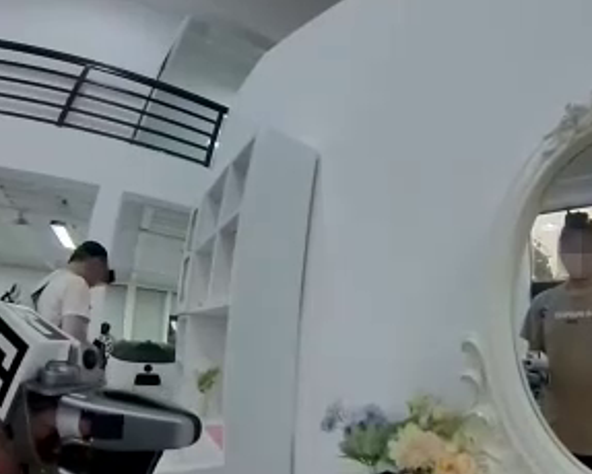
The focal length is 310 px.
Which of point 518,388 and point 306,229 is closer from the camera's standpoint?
point 518,388

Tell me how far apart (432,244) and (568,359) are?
1.301 feet

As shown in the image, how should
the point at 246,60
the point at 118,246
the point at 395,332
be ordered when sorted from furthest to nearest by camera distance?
the point at 246,60
the point at 118,246
the point at 395,332

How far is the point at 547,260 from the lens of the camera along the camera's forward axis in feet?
1.419

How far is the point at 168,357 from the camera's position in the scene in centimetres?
227.4

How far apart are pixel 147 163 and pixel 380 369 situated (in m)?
3.800

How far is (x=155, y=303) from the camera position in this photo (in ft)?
13.898

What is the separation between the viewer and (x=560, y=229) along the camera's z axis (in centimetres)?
43.0

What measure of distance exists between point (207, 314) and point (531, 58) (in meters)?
1.550

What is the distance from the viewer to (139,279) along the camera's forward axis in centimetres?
420.0

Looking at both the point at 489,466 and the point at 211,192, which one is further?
the point at 211,192

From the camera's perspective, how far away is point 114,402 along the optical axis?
0.204 m

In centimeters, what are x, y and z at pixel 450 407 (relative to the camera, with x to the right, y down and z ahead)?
(29.3, 32.8, 49.2)

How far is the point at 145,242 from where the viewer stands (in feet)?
14.157

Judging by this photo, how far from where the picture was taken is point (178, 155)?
395.1 centimetres

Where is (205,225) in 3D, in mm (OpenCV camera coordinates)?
(-493, -69, 1784)

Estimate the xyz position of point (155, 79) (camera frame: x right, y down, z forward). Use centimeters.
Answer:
(-185.3, -206.2, 410.4)

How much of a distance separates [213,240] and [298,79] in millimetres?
1170

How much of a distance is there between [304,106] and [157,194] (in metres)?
2.567

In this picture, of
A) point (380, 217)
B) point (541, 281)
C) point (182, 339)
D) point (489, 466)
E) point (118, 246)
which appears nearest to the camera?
point (489, 466)

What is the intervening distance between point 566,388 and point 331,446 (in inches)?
27.52

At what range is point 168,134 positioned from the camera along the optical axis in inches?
157.76
